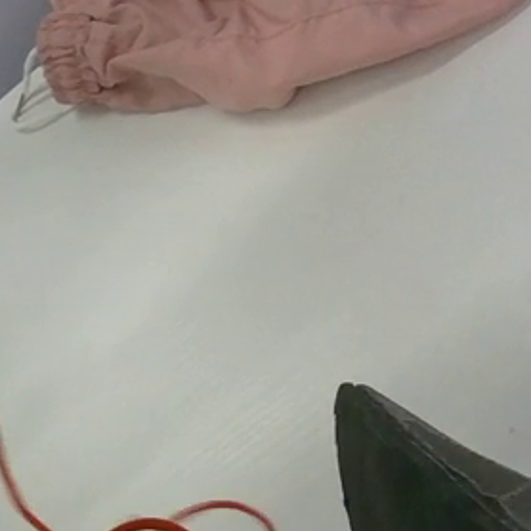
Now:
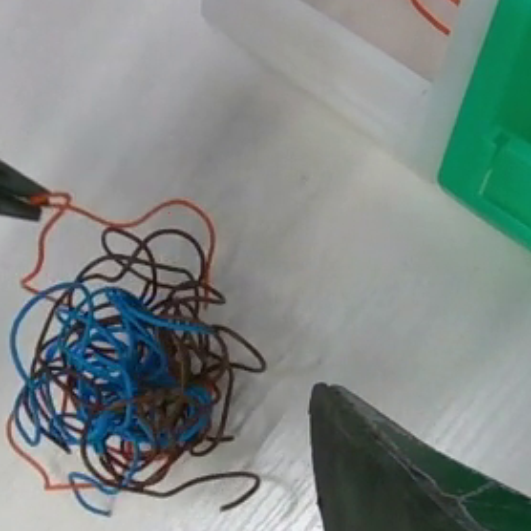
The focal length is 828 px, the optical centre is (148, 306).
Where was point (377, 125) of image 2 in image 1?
out of view
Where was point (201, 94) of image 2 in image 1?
[514, 359]
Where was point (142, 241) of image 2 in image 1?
hidden
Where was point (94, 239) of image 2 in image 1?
hidden
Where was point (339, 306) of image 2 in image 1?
out of view
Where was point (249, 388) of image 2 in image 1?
out of view
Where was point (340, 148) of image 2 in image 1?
out of view
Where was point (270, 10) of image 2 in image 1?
out of view
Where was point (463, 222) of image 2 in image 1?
out of view
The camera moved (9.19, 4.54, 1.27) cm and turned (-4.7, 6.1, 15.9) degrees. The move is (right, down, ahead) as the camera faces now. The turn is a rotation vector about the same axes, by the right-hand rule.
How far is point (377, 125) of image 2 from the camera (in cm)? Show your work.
Match in image 1: out of view, so can't triangulate
Estimated depth ≈ 27.0 cm
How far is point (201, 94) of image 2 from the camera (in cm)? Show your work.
Match in image 1: (514, 359)
Lens distortion: small
With the camera's turn undone = (514, 359) rotated by (4.7, -6.1, -15.9) degrees = (406, 204)
Disparity in x = 406 - 201 = 205 px
Pixels from centre = 406 - 148 = 258 px
Depth = (focal length × move right - pixels from centre × move ahead) / disparity = (828 × 9.19 - 258 × 1.27) / 205 = (7609.32 - 327.66) / 205 = 7281.66 / 205 = 35.5 cm
